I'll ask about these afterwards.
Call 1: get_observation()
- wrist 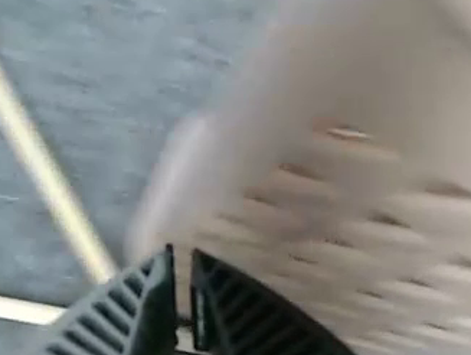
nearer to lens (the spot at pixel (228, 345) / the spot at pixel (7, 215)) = The spot at pixel (228, 345).
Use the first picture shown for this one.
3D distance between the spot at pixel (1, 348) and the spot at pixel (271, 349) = 4.2 in.
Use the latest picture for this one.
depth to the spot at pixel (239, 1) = 9.4 in.
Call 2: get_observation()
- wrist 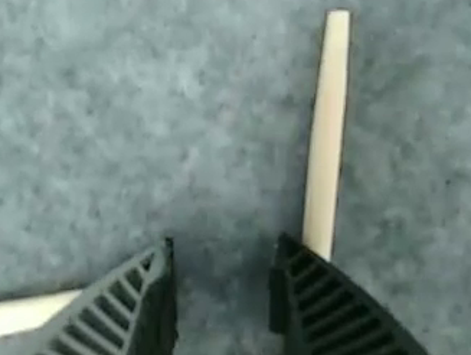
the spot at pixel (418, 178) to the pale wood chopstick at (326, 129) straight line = 1.0 in.
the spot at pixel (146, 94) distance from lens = 4.9 in.
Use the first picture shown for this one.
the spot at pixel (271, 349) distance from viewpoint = 4.0 in.
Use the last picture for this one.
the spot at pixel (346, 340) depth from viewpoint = 4.0 in.
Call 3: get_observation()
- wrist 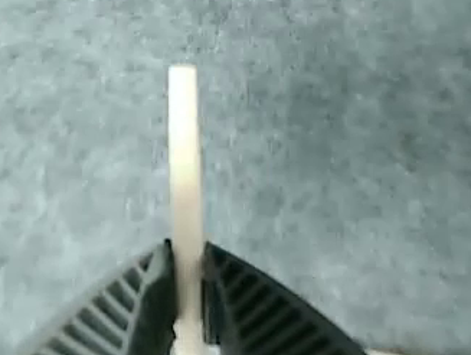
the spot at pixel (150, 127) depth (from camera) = 6.9 in.
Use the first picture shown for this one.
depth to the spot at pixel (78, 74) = 8.4 in.
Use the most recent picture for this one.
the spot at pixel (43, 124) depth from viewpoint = 7.0 in.
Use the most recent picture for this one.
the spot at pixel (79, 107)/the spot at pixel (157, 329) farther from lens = The spot at pixel (79, 107).
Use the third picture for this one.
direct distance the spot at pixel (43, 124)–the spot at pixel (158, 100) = 1.3 in.
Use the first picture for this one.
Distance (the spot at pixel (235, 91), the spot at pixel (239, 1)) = 1.5 in.
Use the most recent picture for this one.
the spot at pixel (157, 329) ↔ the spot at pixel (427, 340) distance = 3.5 in.
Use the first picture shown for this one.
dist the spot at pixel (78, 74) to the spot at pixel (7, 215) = 2.0 in.
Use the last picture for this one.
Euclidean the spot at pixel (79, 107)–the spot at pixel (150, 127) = 0.8 in.
